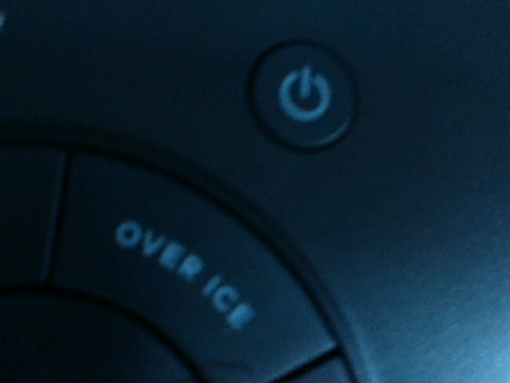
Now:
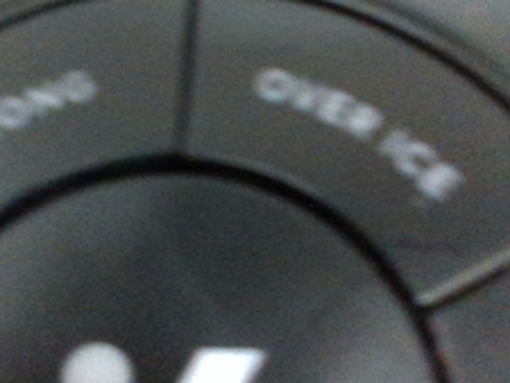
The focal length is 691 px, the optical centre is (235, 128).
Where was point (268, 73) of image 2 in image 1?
[123, 224]
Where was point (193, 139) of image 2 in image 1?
[61, 272]
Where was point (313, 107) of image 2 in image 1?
[156, 254]
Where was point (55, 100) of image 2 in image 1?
out of view
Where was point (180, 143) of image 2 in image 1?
[50, 275]
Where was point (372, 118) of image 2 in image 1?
[198, 266]
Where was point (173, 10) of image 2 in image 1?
[51, 166]
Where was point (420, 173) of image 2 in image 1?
[228, 309]
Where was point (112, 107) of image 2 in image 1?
out of view
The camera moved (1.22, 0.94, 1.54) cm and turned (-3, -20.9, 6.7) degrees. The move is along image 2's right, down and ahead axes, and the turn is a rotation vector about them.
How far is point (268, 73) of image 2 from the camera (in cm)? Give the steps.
In image 1: (123, 224)
Lens distortion: small
With the camera's turn undone = (123, 224) rotated by (3, 20.9, -6.7) degrees = (387, 185)
Shift in x = 387 - 268 = 119 px
Pixels from centre = 387 - 235 = 152 px
Depth = (focal length * move right - pixels from centre * move ahead) / shift = (691 * 1.22 - 152 * 1.54) / 119 = (843.02 - 234.08) / 119 = 608.94 / 119 = 5.1 cm
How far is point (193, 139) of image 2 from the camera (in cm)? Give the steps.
In image 1: (61, 272)
Lens distortion: small
With the camera's turn undone = (61, 272) rotated by (3, 20.9, -6.7) degrees = (332, 236)
Shift in x = 332 - 193 = 139 px
Pixels from centre = 332 - 235 = 97 px
Depth = (focal length * move right - pixels from centre * move ahead) / shift = (691 * 1.22 - 97 * 1.54) / 139 = (843.02 - 149.38) / 139 = 693.64 / 139 = 5.0 cm
